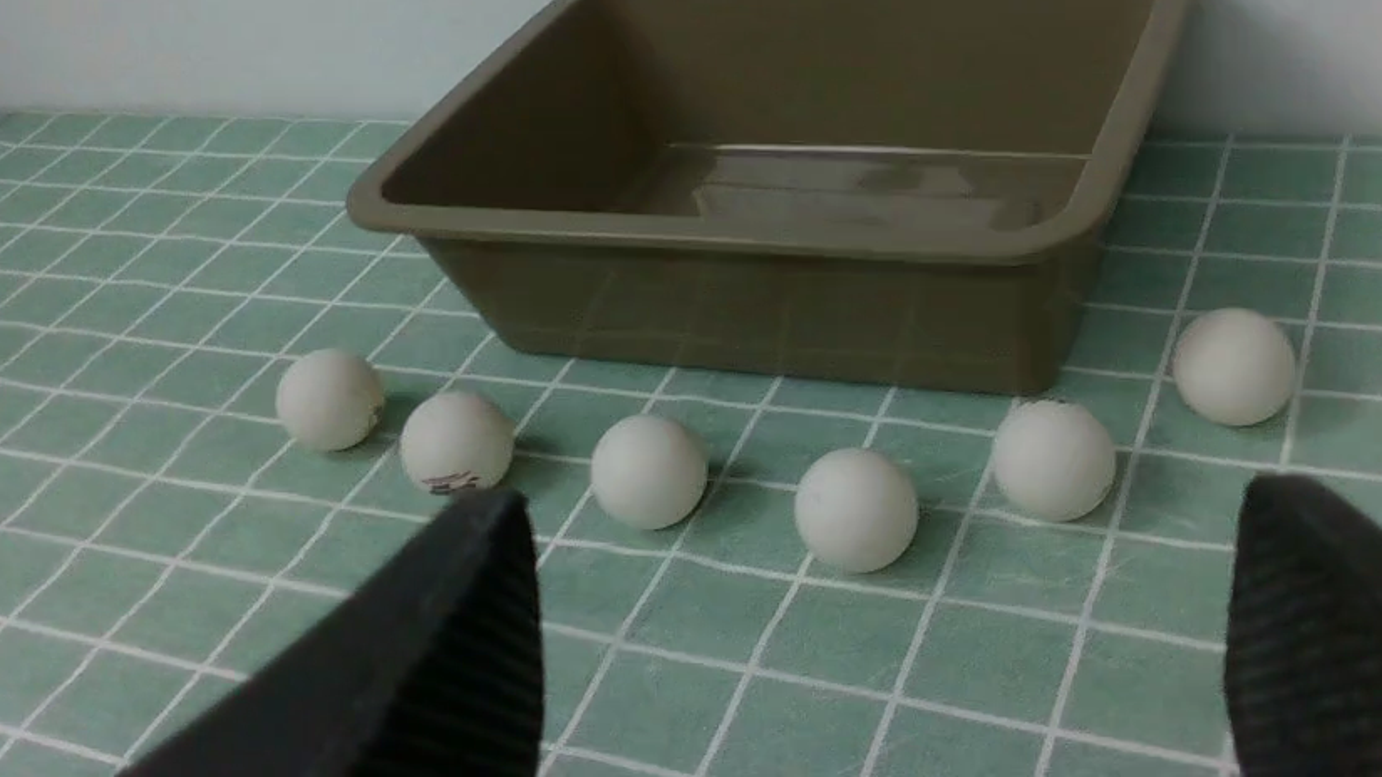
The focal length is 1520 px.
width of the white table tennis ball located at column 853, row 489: 3.9 centimetres
